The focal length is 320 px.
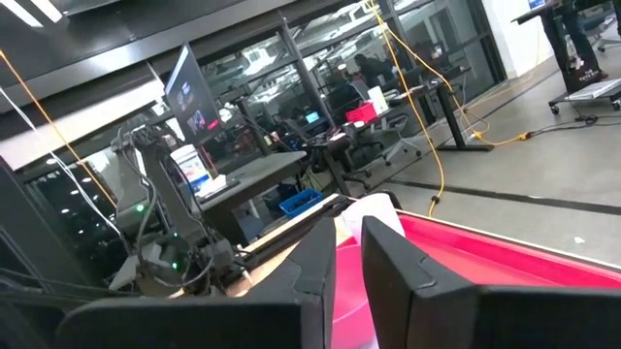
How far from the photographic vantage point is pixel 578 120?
2.700 metres

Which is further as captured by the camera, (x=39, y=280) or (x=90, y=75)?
(x=90, y=75)

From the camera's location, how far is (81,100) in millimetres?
3288

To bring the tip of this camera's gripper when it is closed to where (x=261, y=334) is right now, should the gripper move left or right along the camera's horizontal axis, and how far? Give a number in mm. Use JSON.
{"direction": "left", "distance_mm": 17}

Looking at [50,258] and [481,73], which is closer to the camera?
[50,258]

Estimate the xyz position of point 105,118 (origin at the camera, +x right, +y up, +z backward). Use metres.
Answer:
(-2.300, 0.625, -3.395)

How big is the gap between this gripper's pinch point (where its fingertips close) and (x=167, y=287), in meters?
0.476

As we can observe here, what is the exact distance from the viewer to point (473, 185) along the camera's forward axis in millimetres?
2553

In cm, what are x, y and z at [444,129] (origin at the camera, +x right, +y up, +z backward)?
(174.4, 63.6, -427.2)

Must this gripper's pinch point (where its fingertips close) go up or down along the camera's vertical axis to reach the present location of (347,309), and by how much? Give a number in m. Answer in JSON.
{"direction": "down", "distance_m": 0.163}

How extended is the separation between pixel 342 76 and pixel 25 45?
341.3cm

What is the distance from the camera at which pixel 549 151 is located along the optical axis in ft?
8.139

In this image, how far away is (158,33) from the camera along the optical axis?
3.432 metres

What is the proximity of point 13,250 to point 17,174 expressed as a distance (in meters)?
1.324

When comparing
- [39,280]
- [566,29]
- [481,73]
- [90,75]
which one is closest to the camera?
[39,280]

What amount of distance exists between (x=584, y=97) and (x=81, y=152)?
494.2 centimetres

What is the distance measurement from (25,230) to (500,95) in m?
5.639

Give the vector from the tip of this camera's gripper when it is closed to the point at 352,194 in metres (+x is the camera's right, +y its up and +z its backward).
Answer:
(0.408, -0.193, -3.550)

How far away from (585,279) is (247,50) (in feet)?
13.878

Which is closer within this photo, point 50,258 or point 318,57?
point 50,258

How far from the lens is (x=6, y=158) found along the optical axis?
9.988 ft

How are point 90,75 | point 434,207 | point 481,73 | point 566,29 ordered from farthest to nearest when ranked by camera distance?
point 481,73 → point 90,75 → point 566,29 → point 434,207

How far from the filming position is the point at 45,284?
0.664 m

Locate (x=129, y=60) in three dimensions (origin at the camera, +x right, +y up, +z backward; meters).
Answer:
(-2.002, 1.237, -3.338)

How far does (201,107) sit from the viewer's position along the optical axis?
1.220 m

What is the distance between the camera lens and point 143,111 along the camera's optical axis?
3.529 metres

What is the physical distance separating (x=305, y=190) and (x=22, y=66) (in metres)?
3.074
